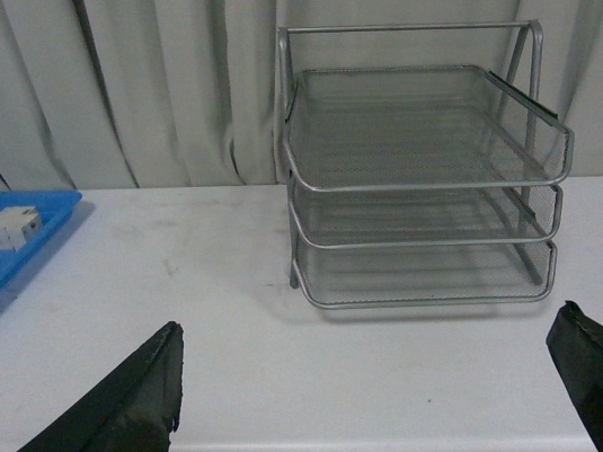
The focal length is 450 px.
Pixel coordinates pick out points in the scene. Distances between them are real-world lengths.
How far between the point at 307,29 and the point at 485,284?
0.374m

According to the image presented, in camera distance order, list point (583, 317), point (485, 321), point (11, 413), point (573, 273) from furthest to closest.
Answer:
point (573, 273), point (485, 321), point (11, 413), point (583, 317)

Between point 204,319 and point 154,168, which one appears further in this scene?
point 154,168

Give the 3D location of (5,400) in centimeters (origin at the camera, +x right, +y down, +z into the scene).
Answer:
(-26.8, 15.8, 40.9)

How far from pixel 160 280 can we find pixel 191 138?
0.800 feet

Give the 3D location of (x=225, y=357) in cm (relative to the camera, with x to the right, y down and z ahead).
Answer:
(-7.3, 12.8, 43.8)

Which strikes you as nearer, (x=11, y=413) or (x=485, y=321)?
(x=11, y=413)

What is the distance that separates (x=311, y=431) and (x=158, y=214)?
0.426m

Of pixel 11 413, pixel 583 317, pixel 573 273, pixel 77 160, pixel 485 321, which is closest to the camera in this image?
pixel 583 317

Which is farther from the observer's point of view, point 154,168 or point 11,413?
point 154,168

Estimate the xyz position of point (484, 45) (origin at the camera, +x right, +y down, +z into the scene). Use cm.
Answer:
(25.2, -24.9, 60.7)

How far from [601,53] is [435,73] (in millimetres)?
217

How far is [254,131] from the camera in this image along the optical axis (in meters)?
0.675

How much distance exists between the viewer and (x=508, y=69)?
62.0 centimetres

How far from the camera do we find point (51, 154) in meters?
0.717

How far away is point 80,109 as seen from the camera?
2.185ft

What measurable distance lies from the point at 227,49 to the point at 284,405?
47.3 centimetres

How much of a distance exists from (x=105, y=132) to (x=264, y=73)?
0.866 feet

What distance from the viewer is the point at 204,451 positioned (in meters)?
0.357

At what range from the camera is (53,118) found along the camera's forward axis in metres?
0.662

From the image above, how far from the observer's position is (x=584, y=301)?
1.575 ft

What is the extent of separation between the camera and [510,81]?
621mm

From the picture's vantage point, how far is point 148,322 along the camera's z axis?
0.485m
